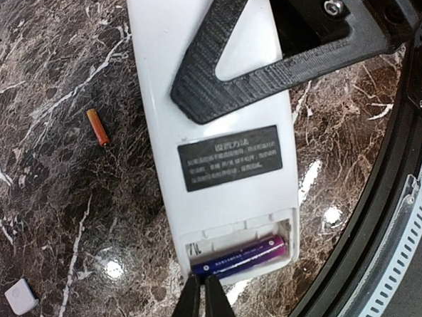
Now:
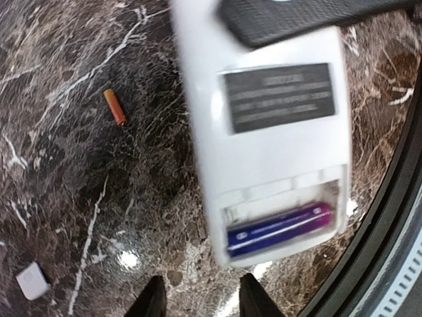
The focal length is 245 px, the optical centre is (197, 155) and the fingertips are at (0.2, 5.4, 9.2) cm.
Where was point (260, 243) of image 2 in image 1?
[223, 274]
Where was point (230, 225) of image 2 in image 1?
[194, 258]
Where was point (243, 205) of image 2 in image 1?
[205, 241]
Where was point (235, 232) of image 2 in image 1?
[198, 266]
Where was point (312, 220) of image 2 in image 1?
[268, 252]
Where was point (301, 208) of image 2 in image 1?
[259, 241]
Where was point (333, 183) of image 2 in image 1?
[285, 221]
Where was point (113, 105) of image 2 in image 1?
[95, 124]
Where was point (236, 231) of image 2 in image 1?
[199, 264]
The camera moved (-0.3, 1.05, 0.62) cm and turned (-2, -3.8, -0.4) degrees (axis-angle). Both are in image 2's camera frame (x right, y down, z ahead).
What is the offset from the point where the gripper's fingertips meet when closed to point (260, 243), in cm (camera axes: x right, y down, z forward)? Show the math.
Match in image 1: (223, 274)
Lens distortion: too large to triangulate
Depth: about 7.9 cm
Right of the camera: about 2.2 cm
Down from the camera: about 3.1 cm
Offset = (right, down, depth) - fingertips = (2.2, 3.1, 7.9) - (0.2, 5.4, 9.2) = (2.0, -2.3, -1.3) cm
Between the fingers? no
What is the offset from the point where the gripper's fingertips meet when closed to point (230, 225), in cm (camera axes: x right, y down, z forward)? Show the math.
Match in image 1: (194, 258)
Lens distortion: too large to triangulate
Depth: about 7.7 cm
Right of the camera = (x - centre x) * depth / focal length = (230 - 197) * 7.7 / 245 = 1.0 cm
Down from the camera = (y - centre y) * depth / focal length = (225 - 155) * 7.7 / 245 = 2.2 cm
Offset = (right, down, depth) - fingertips = (1.0, 2.2, 7.7) - (0.2, 5.4, 9.2) = (0.8, -3.2, -1.5) cm
Between the fingers? no
